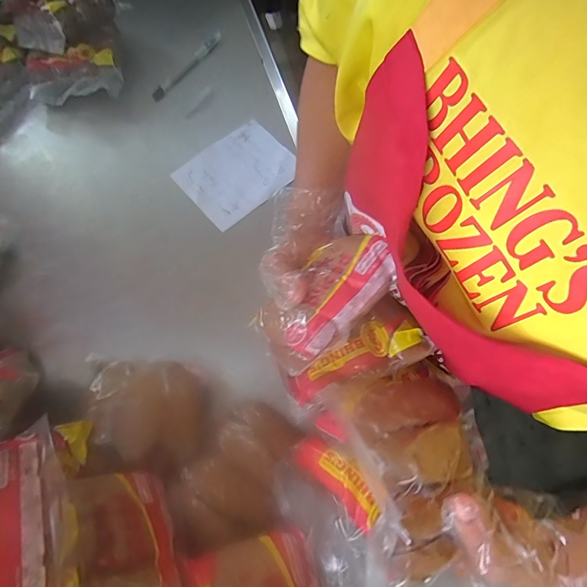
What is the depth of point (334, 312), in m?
0.30
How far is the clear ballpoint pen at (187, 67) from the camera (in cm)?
54.3
